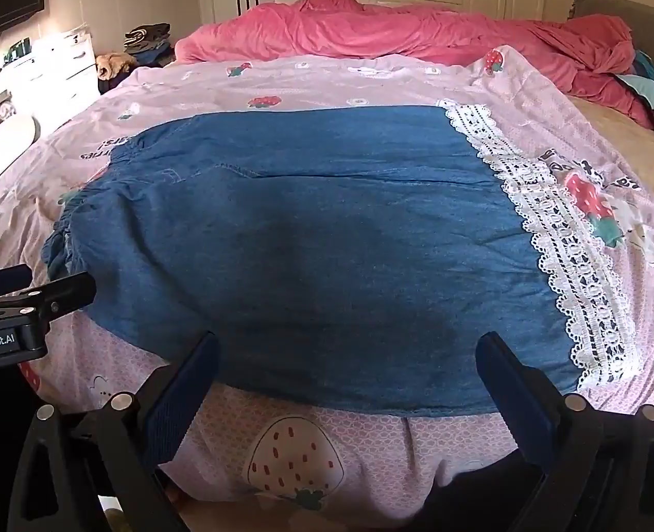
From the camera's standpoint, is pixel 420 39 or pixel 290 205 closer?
pixel 290 205

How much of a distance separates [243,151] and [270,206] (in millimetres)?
112

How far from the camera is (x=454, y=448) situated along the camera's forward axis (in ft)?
0.472

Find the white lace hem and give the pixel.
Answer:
[567, 259]

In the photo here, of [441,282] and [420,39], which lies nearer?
[441,282]

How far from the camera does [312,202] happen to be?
24.2cm

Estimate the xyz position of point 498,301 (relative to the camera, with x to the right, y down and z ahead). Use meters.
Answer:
(0.108, 0.024, 0.179)

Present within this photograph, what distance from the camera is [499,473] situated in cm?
14.2

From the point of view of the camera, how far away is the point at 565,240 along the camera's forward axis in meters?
0.203

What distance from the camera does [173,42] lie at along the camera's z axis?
1867 mm

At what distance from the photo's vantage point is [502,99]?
456 millimetres

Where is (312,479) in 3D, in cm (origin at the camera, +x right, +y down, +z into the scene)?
(-1.1, 12.3, 15.2)

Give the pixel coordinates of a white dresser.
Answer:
(62, 68)

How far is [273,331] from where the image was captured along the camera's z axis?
0.171 metres

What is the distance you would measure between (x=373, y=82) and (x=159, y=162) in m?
0.411

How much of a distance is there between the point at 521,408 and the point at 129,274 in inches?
9.06

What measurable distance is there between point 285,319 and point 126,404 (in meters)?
0.114

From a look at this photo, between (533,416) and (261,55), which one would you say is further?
(261,55)

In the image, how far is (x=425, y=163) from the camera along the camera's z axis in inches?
11.58
